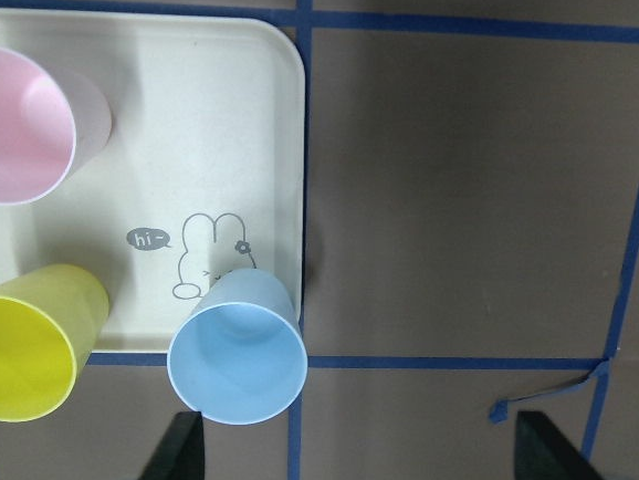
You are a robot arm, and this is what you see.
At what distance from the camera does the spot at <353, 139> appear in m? 0.335 metres
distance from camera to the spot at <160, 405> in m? 0.387 metres
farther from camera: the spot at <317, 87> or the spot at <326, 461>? the spot at <326, 461>
